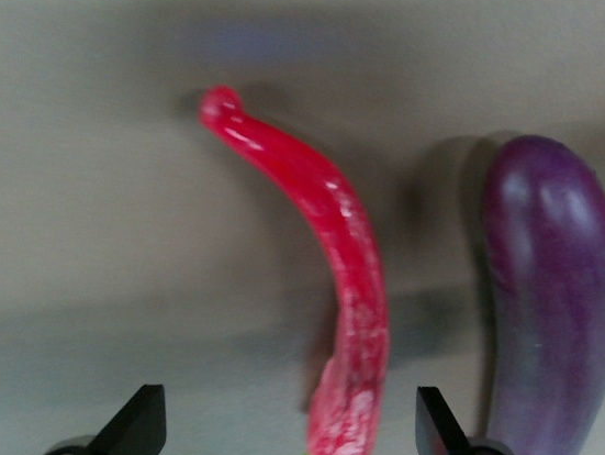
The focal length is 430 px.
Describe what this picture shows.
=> A curved, glossy red chili pepper and a purple eggplant lie on a pale surface, with the dark tips of a gripper at the bottom edge.
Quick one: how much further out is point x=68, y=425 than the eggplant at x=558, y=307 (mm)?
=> 43 millimeters.
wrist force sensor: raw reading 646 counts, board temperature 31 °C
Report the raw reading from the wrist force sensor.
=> The wrist force sensor's raw reading is 646 counts.
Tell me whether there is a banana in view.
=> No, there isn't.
